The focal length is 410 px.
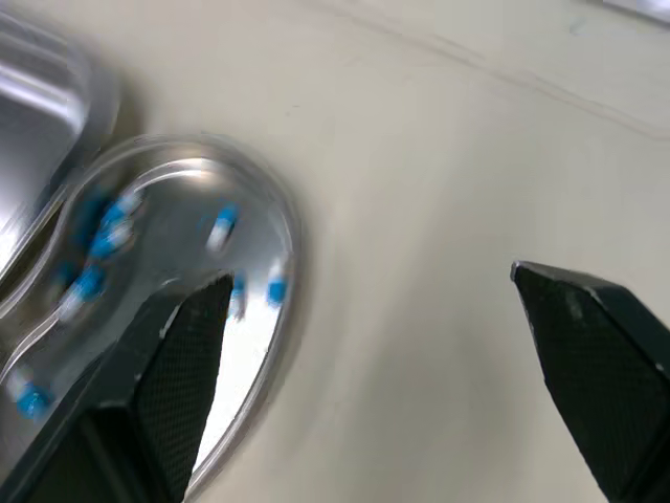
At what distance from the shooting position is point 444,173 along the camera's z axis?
21.1 centimetres

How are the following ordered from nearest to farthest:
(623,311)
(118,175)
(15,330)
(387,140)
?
(623,311)
(15,330)
(118,175)
(387,140)

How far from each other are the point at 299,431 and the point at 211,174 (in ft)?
0.398

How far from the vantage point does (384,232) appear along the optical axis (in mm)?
197

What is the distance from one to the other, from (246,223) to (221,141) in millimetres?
40

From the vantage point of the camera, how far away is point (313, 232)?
0.194 m

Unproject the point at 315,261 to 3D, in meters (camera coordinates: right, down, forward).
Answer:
(-0.009, 0.005, 0.190)

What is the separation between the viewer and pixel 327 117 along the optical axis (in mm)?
218

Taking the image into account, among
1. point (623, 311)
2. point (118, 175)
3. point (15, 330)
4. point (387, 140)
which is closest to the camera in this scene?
point (623, 311)

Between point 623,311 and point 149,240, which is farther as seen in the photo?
point 149,240

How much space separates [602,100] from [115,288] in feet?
0.922

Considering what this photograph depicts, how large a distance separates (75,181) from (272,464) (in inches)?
5.83

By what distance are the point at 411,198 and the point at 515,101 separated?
91 millimetres

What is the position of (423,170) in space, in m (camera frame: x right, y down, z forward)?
(0.046, -0.042, 0.211)

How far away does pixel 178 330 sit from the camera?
0.220 ft

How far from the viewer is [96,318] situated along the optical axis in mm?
179

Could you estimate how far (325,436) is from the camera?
16.6cm

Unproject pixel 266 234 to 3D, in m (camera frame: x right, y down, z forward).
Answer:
(-0.031, -0.008, 0.187)

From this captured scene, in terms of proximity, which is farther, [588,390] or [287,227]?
[287,227]

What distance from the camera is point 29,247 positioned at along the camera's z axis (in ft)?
0.557

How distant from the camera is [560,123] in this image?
228mm

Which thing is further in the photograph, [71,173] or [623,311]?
[71,173]

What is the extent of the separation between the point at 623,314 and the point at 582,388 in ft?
0.053
